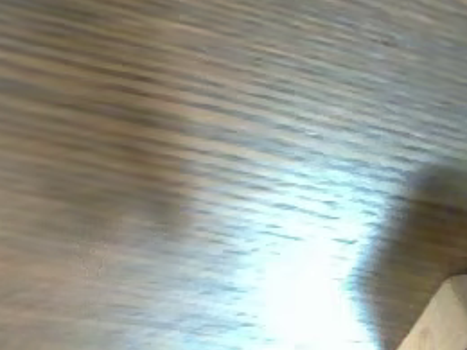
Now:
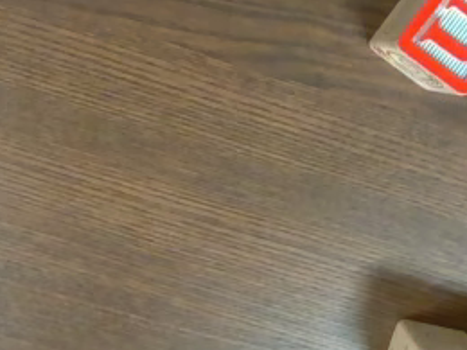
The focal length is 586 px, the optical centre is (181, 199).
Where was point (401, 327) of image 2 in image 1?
[451, 293]
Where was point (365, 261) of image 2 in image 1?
[397, 167]
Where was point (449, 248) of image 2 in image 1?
out of view
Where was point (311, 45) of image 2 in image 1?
out of view
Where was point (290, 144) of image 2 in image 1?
out of view
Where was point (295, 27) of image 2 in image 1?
out of view
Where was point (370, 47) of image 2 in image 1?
out of view
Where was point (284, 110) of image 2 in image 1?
out of view
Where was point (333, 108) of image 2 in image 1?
out of view
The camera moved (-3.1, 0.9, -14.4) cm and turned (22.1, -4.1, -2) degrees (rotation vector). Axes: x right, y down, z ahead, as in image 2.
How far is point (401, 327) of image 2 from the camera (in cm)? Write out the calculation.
Same point in image 1: (451, 293)
Lens distortion: small
With the camera's turn undone = (451, 293) rotated by (-22.1, 4.1, 2) degrees = (545, 577)
Parallax in y = 577 - 327 = 250 px
Pixels from centre = 577 - 199 = 378 px
Depth = (focal length · move down - pixels from centre · move ahead) / parallax = (586 · 0.9 - 378 · (-14.4)) / 250 = (527.4 - (-5443.2)) / 250 = 5970.6 / 250 = 23.9 cm
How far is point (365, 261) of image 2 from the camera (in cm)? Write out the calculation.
Same point in image 1: (397, 167)
Lens distortion: small
With the camera's turn undone = (397, 167) rotated by (-22.1, 4.1, 2) degrees = (458, 413)
Parallax in y = 413 - 261 = 152 px
Pixels from centre = 413 - 199 = 214 px
Depth = (focal length · move down - pixels from centre · move ahead) / parallax = (586 · 0.9 - 214 · (-14.4)) / 152 = (527.4 - (-3081.6)) / 152 = 3609 / 152 = 23.7 cm
